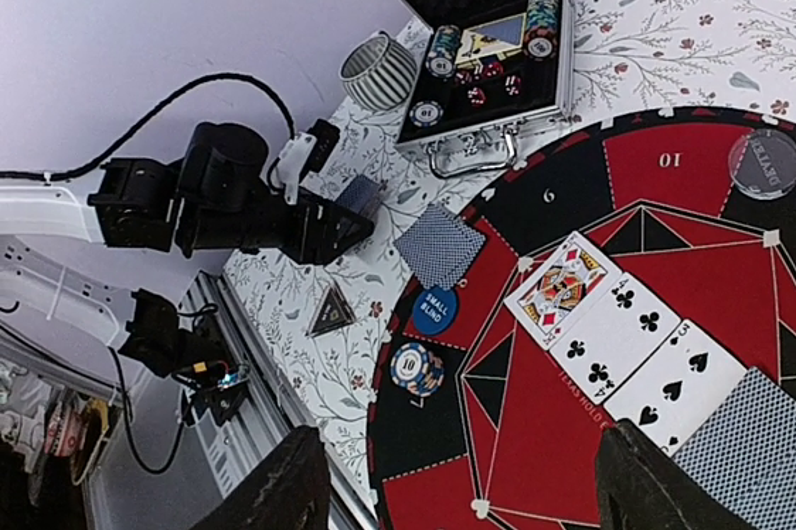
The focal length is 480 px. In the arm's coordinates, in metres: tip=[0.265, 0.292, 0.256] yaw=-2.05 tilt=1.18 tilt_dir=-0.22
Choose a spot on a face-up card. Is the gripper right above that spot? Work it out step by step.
Face-up card: at (687, 377)
Going straight down, the gripper lands at: (664, 478)
Gap right in the image ~ 0.027 m
Gap up in the image ~ 0.063 m
Image right, in the arm's axes = (cos(yaw), sin(yaw)) = (cos(-2.05), sin(-2.05)) = (-0.461, -0.887)
Image up, in the arm's axes = (-sin(yaw), cos(yaw)) = (0.887, -0.461)
Move = gap right * image right + gap up * image up = 0.027 * (-0.461, -0.887) + 0.063 * (0.887, -0.461) = (0.043, -0.053) m
Goal = tip + move = (0.265, 0.292) + (0.043, -0.053) = (0.308, 0.239) m
Length of the move = sqrt(0.043**2 + (-0.053)**2) = 0.068 m
Lined up (within 0.02 m)? 0.068 >= 0.02, so no
